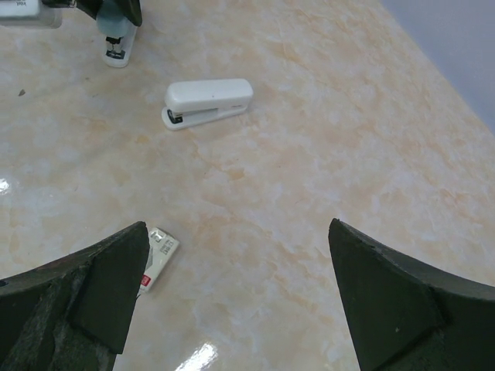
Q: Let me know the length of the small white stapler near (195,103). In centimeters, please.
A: 10.0 centimetres.
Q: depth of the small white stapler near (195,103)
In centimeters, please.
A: 31.4 centimetres.
